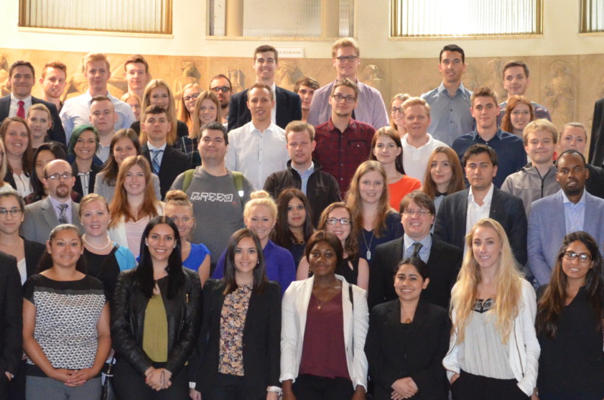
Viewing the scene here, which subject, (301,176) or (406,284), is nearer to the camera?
(406,284)

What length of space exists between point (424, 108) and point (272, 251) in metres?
2.09

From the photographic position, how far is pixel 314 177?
25.0ft

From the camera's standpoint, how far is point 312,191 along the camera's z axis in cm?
754

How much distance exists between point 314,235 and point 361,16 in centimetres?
899

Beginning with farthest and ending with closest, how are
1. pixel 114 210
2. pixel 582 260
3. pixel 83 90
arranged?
pixel 83 90
pixel 114 210
pixel 582 260

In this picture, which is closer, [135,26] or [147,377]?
[147,377]

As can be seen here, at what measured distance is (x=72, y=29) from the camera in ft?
48.2

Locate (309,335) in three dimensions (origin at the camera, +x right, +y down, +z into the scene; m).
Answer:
(0.04, 0.75, 6.23)

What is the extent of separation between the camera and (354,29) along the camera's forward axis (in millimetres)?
14827

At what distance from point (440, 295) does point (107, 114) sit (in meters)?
2.92

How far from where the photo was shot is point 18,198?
621 centimetres

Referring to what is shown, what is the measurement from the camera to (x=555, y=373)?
5.83 metres

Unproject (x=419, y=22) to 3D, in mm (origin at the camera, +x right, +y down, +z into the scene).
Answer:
(1525, -2303, 14869)

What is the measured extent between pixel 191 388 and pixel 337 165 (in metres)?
2.23

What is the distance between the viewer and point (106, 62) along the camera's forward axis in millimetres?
9152

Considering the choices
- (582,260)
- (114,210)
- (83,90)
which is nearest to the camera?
(582,260)

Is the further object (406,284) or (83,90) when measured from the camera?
(83,90)

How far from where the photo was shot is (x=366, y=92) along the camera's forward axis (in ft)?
30.8

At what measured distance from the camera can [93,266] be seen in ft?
21.2

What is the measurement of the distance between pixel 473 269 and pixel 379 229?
3.72 feet

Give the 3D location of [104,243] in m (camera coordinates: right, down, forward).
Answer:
(-1.15, 0.26, 6.52)

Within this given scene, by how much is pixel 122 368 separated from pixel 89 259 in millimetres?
687
